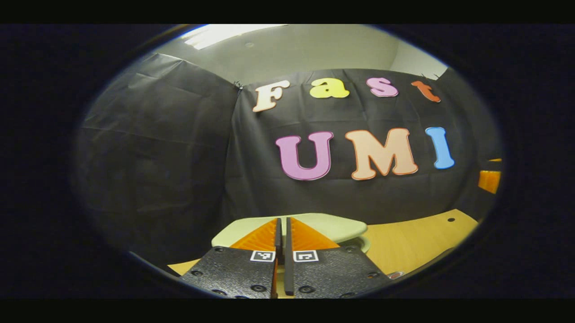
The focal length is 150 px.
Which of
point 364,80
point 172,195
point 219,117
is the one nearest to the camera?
point 172,195

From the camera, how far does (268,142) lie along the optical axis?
813mm

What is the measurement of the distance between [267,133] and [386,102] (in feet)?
2.416

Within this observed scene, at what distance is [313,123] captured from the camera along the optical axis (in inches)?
28.36

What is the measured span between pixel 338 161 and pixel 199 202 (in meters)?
0.774

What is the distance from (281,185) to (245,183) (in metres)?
0.238

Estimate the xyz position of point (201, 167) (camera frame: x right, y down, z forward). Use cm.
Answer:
(-47.3, 2.9, 68.0)

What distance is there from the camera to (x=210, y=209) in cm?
70.8

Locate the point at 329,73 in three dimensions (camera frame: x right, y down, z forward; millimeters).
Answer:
(277, -671, 730)

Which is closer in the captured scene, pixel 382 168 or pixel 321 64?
pixel 382 168

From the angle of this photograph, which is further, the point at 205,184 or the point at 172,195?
the point at 205,184

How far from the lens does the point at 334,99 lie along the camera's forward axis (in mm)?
702

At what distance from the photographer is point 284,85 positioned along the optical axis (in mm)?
852

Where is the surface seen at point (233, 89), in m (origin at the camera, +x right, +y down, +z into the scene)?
(-0.442, -0.679, 0.959)

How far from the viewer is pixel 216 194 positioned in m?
0.765

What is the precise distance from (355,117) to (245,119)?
0.700 metres

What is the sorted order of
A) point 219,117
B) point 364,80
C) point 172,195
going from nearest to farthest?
point 172,195
point 364,80
point 219,117

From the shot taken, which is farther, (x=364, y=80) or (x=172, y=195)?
(x=364, y=80)

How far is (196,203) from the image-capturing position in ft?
2.044

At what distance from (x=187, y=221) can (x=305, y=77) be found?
1.223 metres

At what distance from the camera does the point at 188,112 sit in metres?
0.597

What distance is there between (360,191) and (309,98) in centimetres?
64.9

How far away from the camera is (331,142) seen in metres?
0.673
